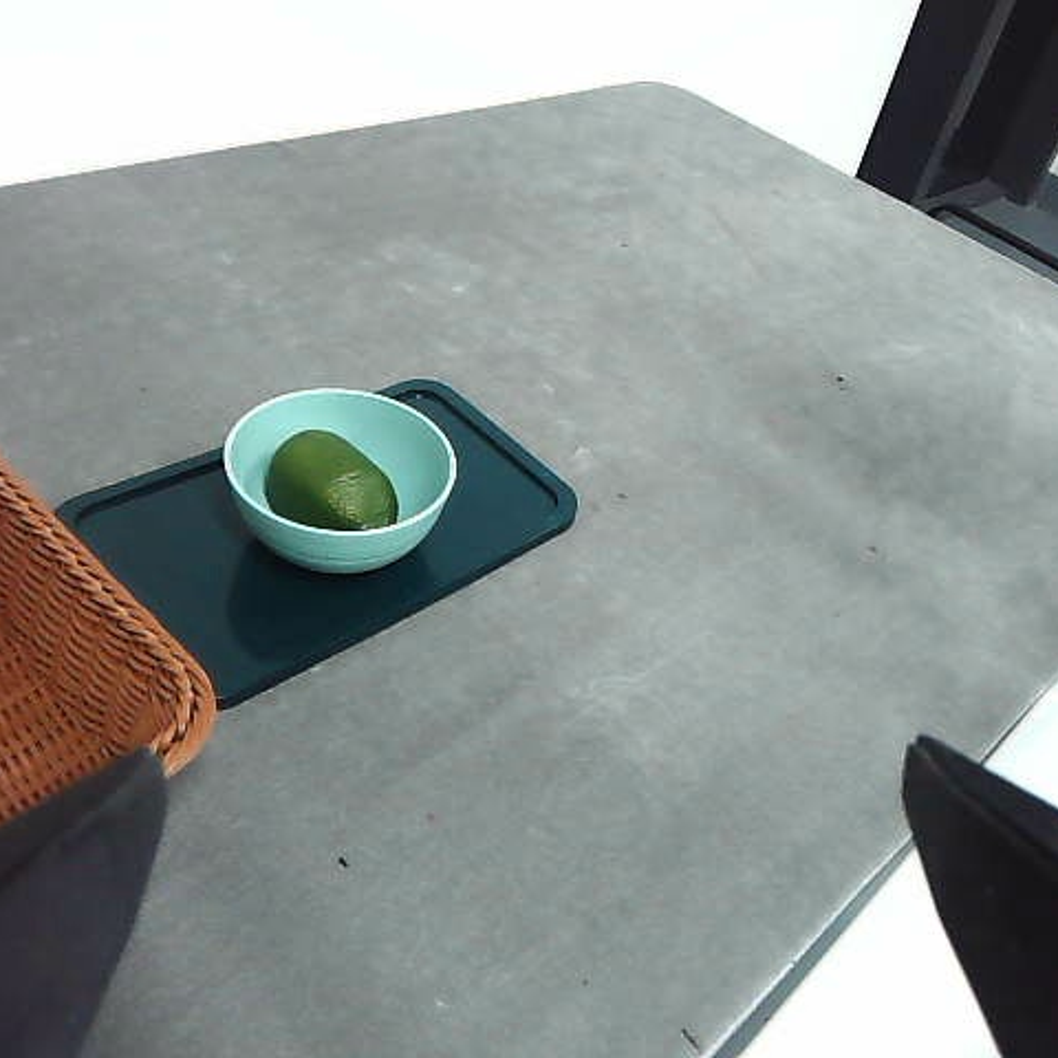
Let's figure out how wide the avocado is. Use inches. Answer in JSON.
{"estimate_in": 2.8}

